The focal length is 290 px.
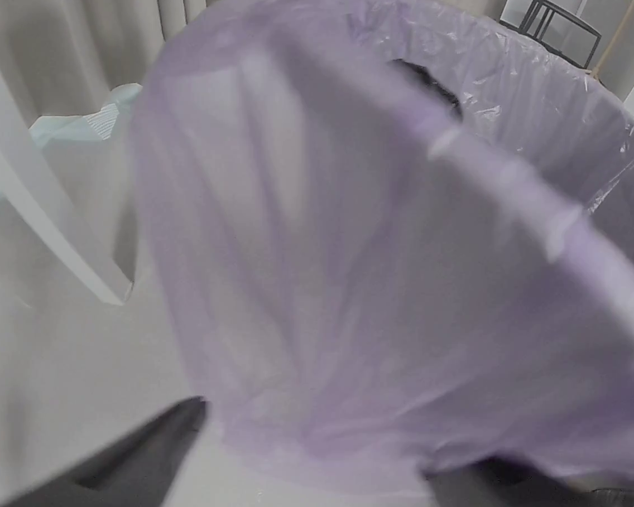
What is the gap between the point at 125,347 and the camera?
219 mm

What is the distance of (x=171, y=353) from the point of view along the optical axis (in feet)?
0.745

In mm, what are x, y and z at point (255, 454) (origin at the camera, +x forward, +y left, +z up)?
(194, 45, -159)

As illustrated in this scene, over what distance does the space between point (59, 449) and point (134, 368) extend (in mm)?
103

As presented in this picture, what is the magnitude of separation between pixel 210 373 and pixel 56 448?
15.9cm

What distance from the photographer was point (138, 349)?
0.723 ft

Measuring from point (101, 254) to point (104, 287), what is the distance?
0.033 metres

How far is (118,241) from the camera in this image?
0.279 m

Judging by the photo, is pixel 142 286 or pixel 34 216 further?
pixel 142 286

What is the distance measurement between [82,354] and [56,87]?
429 mm

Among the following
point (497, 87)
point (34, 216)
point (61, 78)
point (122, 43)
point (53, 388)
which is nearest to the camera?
point (34, 216)

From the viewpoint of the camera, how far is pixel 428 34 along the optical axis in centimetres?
13.9

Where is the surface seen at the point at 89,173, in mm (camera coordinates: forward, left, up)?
(330, 324, 116)

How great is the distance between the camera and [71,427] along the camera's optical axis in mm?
168

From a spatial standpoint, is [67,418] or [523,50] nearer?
[523,50]

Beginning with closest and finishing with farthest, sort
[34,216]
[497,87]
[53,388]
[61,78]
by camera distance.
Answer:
[34,216] → [497,87] → [53,388] → [61,78]

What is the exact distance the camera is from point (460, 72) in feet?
0.504

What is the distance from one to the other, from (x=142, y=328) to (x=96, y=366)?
5.6cm

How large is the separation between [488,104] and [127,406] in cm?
35.5

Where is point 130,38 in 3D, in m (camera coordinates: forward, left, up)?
(0.344, 0.299, 0.357)

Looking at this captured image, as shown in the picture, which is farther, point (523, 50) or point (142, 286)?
point (142, 286)

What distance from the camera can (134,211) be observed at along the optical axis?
30.6cm

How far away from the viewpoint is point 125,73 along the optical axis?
398 millimetres
